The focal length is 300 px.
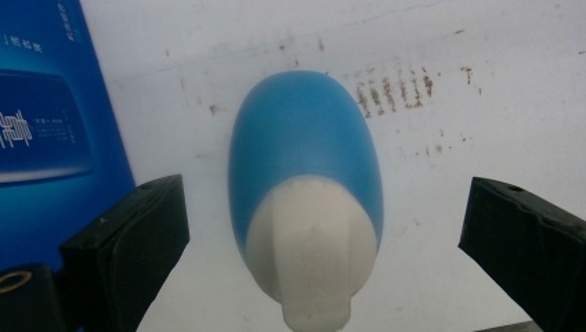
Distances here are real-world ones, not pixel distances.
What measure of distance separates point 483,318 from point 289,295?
31.0cm

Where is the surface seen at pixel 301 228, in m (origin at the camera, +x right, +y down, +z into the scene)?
(0.002, 0.014, 0.067)

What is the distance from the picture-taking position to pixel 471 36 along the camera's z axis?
0.243 meters

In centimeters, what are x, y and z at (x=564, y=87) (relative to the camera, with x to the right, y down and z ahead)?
(22.8, -6.6, 25.0)

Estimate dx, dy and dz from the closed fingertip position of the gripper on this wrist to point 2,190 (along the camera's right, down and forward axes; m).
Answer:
(-0.153, 0.004, 0.034)

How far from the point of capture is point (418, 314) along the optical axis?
286mm

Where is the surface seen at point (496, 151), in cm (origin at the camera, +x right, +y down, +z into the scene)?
(17.7, -1.3, 25.9)

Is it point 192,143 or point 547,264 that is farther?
point 192,143

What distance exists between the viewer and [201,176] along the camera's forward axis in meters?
0.263

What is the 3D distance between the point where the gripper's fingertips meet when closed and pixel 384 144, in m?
0.163

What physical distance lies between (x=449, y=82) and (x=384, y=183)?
100mm

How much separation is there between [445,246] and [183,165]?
248 millimetres

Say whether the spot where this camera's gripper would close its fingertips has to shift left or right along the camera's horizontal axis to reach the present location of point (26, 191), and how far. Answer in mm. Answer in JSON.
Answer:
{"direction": "left", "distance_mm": 153}

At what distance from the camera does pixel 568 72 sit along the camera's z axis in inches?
9.77

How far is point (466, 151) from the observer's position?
259mm

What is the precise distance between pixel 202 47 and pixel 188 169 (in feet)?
0.337

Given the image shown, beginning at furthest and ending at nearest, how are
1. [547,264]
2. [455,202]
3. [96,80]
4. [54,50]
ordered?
1. [455,202]
2. [96,80]
3. [54,50]
4. [547,264]

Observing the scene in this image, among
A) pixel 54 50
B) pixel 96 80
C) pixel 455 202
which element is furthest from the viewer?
pixel 455 202

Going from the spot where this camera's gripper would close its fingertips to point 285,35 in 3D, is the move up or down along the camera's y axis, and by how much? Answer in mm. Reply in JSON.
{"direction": "up", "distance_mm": 114}

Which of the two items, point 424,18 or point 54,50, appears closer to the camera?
point 54,50

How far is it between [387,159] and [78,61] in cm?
25.5

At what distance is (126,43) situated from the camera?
0.804 ft

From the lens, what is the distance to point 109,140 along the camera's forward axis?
0.240 metres

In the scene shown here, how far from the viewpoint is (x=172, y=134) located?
258 mm

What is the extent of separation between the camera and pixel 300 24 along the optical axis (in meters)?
0.242

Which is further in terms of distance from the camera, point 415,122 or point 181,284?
point 181,284

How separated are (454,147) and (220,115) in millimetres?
203
